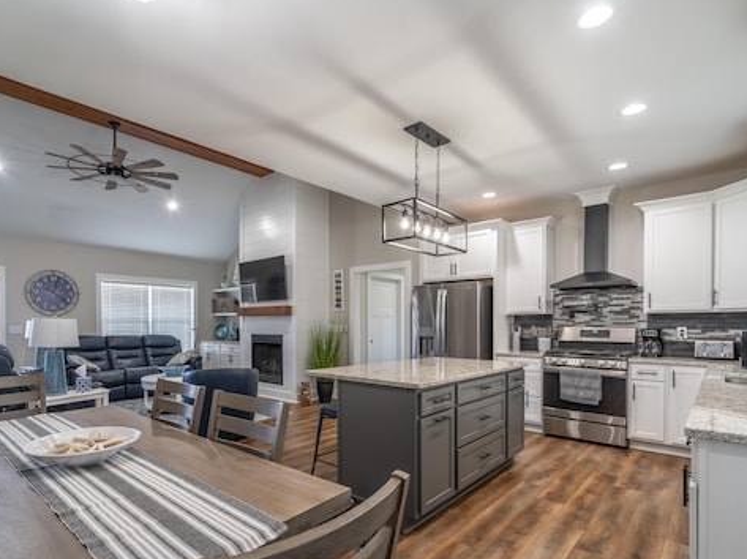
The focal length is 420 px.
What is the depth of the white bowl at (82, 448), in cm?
139.5
